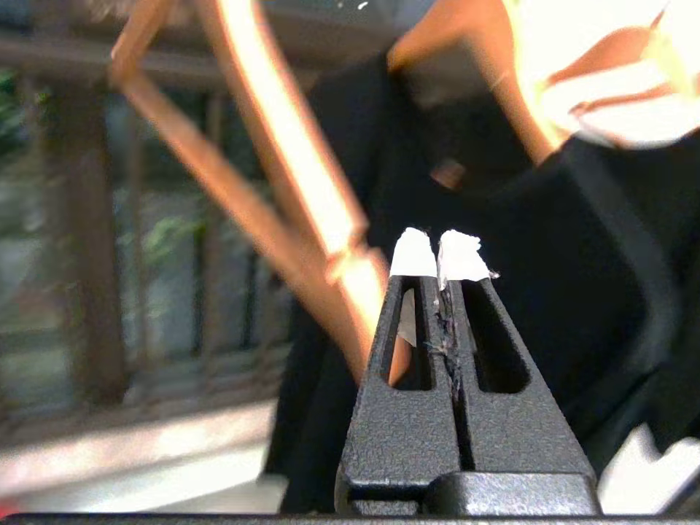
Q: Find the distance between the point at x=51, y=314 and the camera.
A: Approx. 938 mm
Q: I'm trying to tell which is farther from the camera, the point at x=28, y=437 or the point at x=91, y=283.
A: The point at x=28, y=437
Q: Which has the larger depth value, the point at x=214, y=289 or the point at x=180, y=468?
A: The point at x=180, y=468
